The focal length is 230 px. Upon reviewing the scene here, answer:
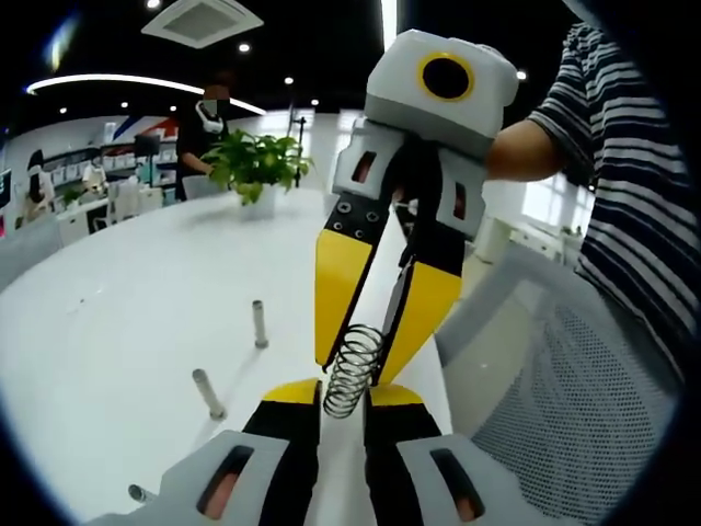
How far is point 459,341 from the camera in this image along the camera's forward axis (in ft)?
0.896

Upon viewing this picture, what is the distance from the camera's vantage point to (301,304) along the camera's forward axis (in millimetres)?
330

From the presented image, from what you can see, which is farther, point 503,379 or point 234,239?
point 234,239

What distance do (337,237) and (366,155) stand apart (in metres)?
0.053

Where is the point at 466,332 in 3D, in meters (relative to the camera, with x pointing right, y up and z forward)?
(0.155, -0.079, 0.268)

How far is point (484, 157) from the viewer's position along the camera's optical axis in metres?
0.108

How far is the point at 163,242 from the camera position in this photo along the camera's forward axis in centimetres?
49.0

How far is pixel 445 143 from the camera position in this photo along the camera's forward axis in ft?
0.357

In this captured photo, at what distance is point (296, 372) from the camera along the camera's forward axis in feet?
0.710

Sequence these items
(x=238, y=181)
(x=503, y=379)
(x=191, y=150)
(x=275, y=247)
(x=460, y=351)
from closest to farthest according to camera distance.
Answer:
(x=503, y=379)
(x=460, y=351)
(x=275, y=247)
(x=238, y=181)
(x=191, y=150)

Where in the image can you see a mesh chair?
[548, 385]

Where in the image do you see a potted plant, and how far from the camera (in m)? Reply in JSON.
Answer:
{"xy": [257, 166], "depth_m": 0.675}

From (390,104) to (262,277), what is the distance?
35.0 cm

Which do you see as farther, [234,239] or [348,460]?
[234,239]

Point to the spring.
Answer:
[353, 369]

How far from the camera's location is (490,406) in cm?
20.2

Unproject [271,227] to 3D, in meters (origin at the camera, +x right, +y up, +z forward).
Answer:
(-0.237, 0.139, 0.688)

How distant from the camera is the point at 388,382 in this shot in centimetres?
7.4

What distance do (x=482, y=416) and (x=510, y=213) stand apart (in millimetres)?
4336

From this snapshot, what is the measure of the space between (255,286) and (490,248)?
3.639 m
